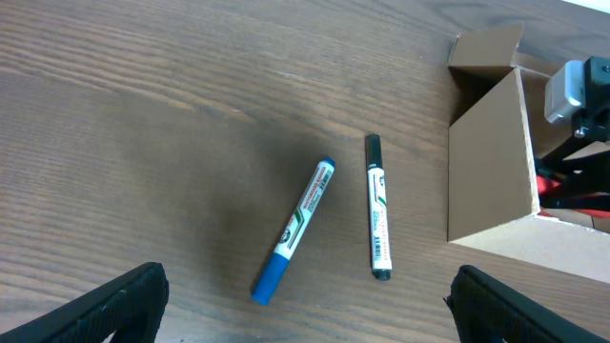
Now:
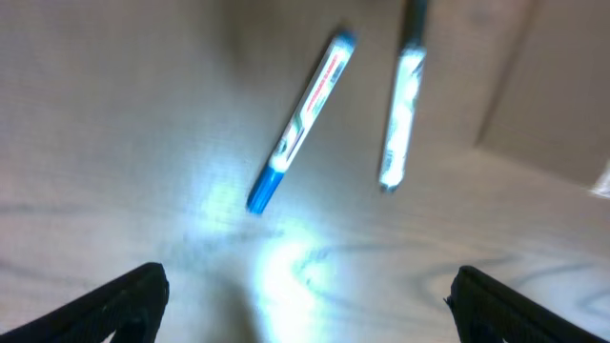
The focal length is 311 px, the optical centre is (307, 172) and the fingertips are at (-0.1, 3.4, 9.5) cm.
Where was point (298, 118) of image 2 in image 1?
[299, 211]
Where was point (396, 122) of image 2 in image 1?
[376, 213]
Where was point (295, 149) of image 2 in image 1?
[297, 238]
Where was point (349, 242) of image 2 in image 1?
[349, 337]
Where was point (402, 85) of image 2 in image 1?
[375, 185]
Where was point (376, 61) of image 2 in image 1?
[351, 181]
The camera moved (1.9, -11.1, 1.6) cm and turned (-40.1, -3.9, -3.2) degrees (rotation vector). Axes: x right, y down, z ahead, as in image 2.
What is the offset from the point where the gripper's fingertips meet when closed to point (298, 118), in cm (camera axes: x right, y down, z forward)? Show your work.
Same point in image 1: (299, 211)
Lens distortion: small
Corrected for the turn = (299, 211) rotated by (40.1, 3.9, 3.2) degrees = (326, -30)
Parallax in y = -30 - 118 = -148 px
Pixels from centre = -30 - 172 = -202 px
Depth = (focal length * move down - pixels from centre * move ahead) / parallax = (311 * (-11.1) - (-202) * 1.6) / (-148) = (-3452.1 - (-323.2)) / (-148) = -3128.9 / (-148) = 21.1 cm
Right of the camera = (x - centre x) * depth / focal length = (298 - 307) * 21.1 / 311 = -0.6 cm
Down from the camera = (y - centre y) * depth / focal length = (118 - 172) * 21.1 / 311 = -3.7 cm
From the fingertips = (right, down, depth) - fingertips = (-0.6, -3.7, 21.1) - (-0.1, 3.4, 9.5) = (-0.5, -7.1, 11.6) cm
Between the fingers? no
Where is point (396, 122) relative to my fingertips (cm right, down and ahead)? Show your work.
Same point in image 1: (376, 213)
Lens distortion: small
Corrected for the turn = (376, 213) rotated by (40.1, 3.9, 3.2) degrees = (418, -23)
Parallax in y = -23 - 122 = -145 px
Pixels from centre = -23 - 172 = -195 px
Depth = (focal length * move down - pixels from centre * move ahead) / parallax = (311 * (-11.1) - (-195) * 1.6) / (-145) = (-3452.1 - (-312)) / (-145) = -3140.1 / (-145) = 21.7 cm
Right of the camera = (x - centre x) * depth / focal length = (396 - 307) * 21.7 / 311 = 6.2 cm
Down from the camera = (y - centre y) * depth / focal length = (122 - 172) * 21.7 / 311 = -3.5 cm
From the fingertips = (right, down, depth) - fingertips = (6.2, -3.5, 21.7) - (-0.1, 3.4, 9.5) = (6.3, -6.9, 12.2) cm
Between the fingers? no
